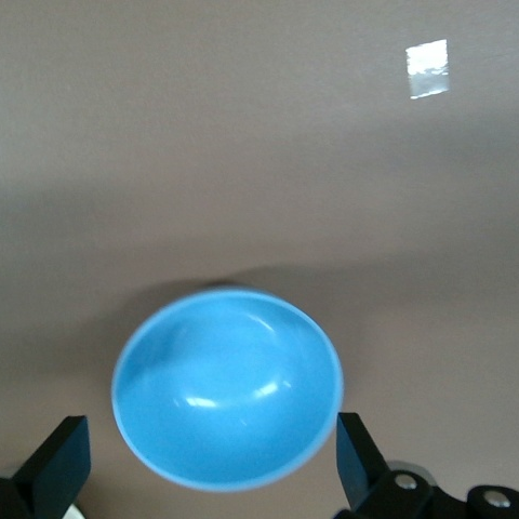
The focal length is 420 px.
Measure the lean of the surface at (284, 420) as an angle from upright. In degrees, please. 34 degrees.
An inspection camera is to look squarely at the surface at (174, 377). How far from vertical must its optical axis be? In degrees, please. 32 degrees.
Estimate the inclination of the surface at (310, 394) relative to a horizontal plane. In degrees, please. 61 degrees.
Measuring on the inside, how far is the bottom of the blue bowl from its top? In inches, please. 1.8 inches.
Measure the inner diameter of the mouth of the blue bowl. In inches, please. 5.0 inches.
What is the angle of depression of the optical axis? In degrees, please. 72 degrees.
